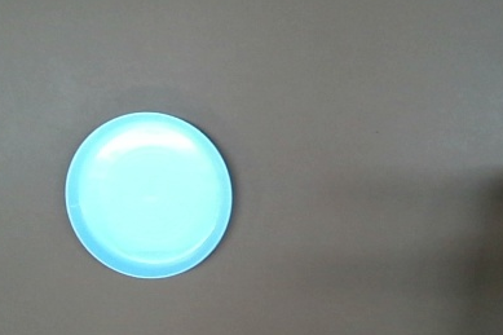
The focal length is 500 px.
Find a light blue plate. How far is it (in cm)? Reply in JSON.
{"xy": [146, 184], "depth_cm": 56.7}
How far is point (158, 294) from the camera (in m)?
0.591
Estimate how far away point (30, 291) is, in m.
0.591
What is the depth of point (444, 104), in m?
0.561
